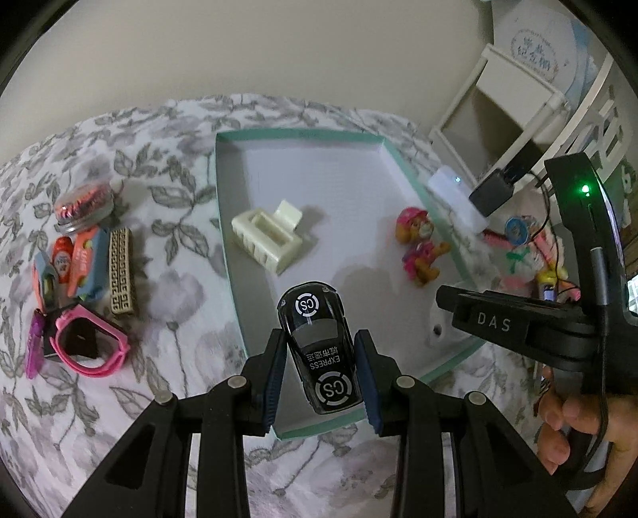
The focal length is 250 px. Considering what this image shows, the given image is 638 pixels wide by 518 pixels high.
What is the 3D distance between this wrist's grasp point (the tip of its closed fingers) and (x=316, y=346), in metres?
0.023

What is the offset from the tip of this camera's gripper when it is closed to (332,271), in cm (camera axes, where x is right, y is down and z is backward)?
(1.3, -3.7, -8.3)

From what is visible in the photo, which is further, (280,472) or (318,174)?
(318,174)

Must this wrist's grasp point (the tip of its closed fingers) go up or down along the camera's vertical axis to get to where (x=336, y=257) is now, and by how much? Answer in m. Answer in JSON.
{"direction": "up", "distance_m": 0.050}

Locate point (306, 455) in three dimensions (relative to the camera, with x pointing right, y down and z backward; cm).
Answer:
(-0.9, 13.4, -14.4)

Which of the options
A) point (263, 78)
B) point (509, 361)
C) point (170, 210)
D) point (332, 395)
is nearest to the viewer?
point (332, 395)

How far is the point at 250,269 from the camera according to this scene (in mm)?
193

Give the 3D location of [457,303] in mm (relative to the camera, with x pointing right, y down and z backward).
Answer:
(75, 16, -116)

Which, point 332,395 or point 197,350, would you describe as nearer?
point 332,395

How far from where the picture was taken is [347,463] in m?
0.147

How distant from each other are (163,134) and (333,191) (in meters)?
0.242

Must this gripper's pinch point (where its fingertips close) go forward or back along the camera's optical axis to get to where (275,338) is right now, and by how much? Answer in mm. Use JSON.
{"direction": "back", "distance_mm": 22}

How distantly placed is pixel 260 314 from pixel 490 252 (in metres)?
0.337

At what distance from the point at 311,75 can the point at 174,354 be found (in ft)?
1.472

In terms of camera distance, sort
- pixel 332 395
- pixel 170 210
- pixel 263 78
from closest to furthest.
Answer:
1. pixel 332 395
2. pixel 170 210
3. pixel 263 78

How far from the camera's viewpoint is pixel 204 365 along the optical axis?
0.510 ft

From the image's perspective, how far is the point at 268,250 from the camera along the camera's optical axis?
171 mm

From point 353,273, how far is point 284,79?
36.0 centimetres

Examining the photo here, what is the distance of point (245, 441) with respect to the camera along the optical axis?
0.139m

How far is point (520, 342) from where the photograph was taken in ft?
0.244

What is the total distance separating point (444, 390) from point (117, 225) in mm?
355

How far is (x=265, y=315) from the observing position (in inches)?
7.13

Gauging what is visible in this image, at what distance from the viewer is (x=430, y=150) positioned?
0.388 meters

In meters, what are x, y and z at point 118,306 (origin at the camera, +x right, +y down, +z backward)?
(-0.151, 0.025, -0.138)

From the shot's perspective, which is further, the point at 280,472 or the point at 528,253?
the point at 528,253

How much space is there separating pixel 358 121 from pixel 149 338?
1.382 ft

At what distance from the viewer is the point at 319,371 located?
0.105 m
